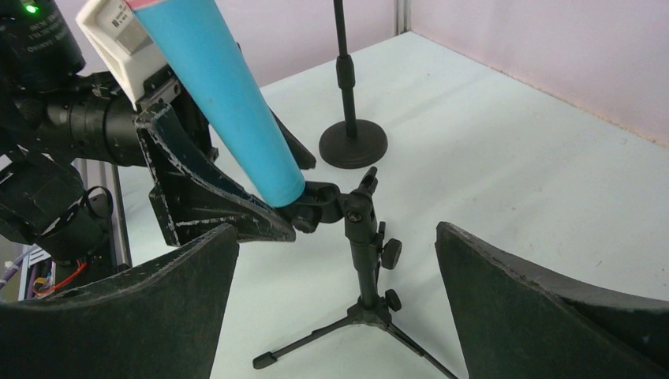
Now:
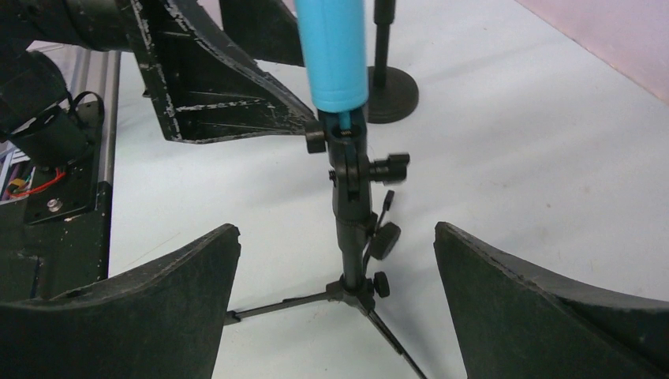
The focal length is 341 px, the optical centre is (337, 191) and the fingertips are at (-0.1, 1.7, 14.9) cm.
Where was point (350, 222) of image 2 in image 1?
[361, 243]
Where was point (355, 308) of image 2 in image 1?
[375, 326]
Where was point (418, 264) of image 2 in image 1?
[421, 276]
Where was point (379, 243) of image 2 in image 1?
[387, 256]
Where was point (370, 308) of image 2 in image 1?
[388, 321]
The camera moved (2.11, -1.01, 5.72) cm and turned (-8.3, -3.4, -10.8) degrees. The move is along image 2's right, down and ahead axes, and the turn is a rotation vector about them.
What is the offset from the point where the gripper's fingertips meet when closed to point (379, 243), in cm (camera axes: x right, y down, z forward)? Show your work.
Same point in image 1: (387, 256)
Lens distortion: small
Without the rotation = (387, 256) rotated by (8.3, 3.4, 10.8) degrees = (398, 216)
Parallax in y = 216 - 243 = -27 px
Pixels from centre = 216 - 191 = 25 px
Depth = (focal length * move down - pixels from centre * move ahead) / parallax = (341 * (-1.01) - 25 * 5.72) / (-27) = (-344.41 - 143) / (-27) = -487.41 / (-27) = 18.1 cm
Right of the camera = (x - centre x) * depth / focal length = (379 - 337) * 18.1 / 341 = 2.2 cm
Down from the camera = (y - centre y) * depth / focal length = (243 - 191) * 18.1 / 341 = 2.8 cm
From the fingertips = (right, down, depth) - fingertips = (2.2, 2.8, 18.1) - (-0.1, 1.7, 14.9) = (2.3, 1.1, 3.2) cm
Between the fingers? no
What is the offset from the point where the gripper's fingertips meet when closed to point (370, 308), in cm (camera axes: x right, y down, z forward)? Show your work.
Same point in image 1: (388, 321)
Lens distortion: small
Without the rotation = (388, 321) rotated by (8.3, 3.4, 10.8) degrees = (386, 277)
Parallax in y = 277 - 308 = -31 px
Pixels from centre = 277 - 191 = 86 px
Depth = (focal length * move down - pixels from centre * move ahead) / parallax = (341 * (-1.01) - 86 * 5.72) / (-31) = (-344.41 - 491.92) / (-31) = -836.33 / (-31) = 27.0 cm
Right of the camera = (x - centre x) * depth / focal length = (370 - 337) * 27.0 / 341 = 2.6 cm
Down from the camera = (y - centre y) * depth / focal length = (308 - 191) * 27.0 / 341 = 9.3 cm
From the fingertips = (right, down, depth) - fingertips = (2.6, 9.3, 27.0) - (-0.1, 1.7, 14.9) = (2.7, 7.6, 12.1) cm
Between the fingers? no
